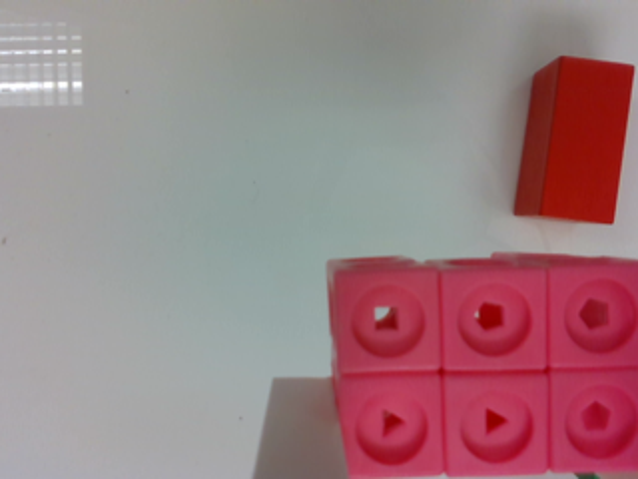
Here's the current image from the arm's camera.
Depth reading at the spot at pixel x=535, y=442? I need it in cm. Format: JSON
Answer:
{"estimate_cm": 10.4}
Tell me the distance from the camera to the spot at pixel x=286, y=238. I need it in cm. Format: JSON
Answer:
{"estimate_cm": 25.5}
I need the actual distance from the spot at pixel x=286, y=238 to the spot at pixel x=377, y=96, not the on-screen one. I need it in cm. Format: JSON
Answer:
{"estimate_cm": 7.0}
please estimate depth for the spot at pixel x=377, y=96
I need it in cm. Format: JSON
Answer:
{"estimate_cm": 25.3}
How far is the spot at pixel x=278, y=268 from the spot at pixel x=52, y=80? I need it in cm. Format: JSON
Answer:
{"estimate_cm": 11.9}
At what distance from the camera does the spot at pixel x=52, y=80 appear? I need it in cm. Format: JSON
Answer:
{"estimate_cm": 25.1}
